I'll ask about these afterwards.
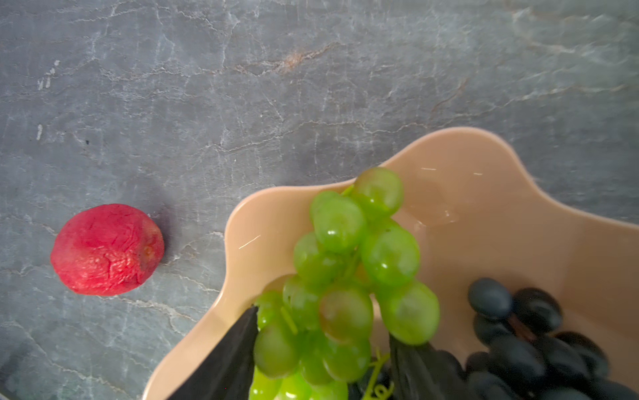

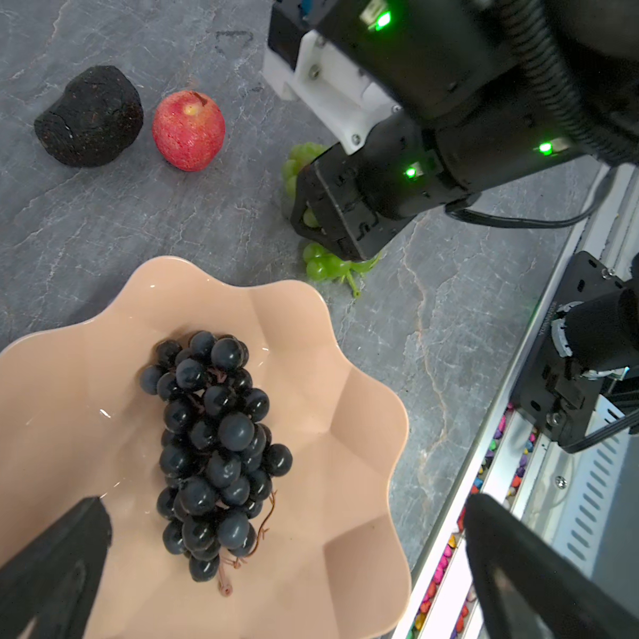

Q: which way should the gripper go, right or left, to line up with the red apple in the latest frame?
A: left
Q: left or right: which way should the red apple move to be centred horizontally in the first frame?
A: right
